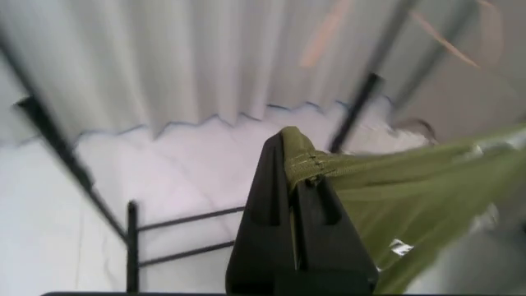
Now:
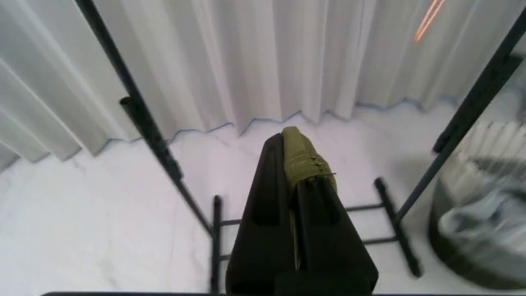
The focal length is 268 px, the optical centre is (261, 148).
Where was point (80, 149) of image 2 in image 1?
out of view
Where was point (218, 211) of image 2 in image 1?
[133, 217]
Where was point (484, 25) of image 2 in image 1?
[362, 46]
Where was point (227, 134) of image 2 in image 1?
[140, 137]
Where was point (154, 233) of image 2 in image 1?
[55, 250]
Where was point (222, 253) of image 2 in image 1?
[140, 260]
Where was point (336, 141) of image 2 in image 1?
[250, 142]
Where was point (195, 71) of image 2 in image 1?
[102, 69]
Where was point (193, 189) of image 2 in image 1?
[106, 195]
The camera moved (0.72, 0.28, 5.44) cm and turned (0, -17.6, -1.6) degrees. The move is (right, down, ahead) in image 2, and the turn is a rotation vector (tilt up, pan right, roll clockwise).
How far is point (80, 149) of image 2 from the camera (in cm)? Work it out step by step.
Match in image 1: out of view, so can't triangulate
Depth by eye ~ 143.6 cm
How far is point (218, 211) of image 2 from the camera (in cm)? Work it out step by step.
Match in image 1: (133, 217)
Lens distortion: small
Corrected for the turn = (133, 217) rotated by (0, 17.6, 1.6) degrees = (222, 209)
Disparity in x = 222 - 218 = 4 px, too small to triangulate
Depth by eye ~ 113.1 cm
